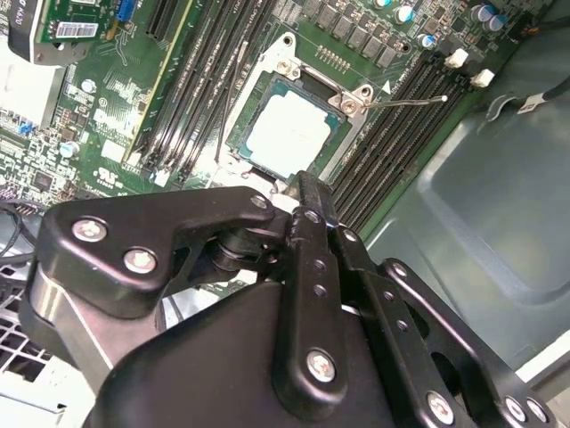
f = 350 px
**Question:** Quick one: the point at x=255, y=255 or the point at x=294, y=121, which is farther out from the camera?
**Answer:** point at x=294, y=121

**Question:** Quick one: the point at x=14, y=243 or the point at x=246, y=110, which is farther out from the camera?
**Answer:** point at x=14, y=243

**Question:** Quick one: the point at x=31, y=143 or the point at x=505, y=16, which is farther out from the camera?
**Answer:** point at x=31, y=143

**Question:** I'm wondering how far the point at x=505, y=16 is from the point at x=419, y=50. (Unit: cm)
**Answer:** 5.0

**Question:** 10 cm: is the point at x=419, y=50 farther than that from the camera? (Y/N)
**Answer:** Y.

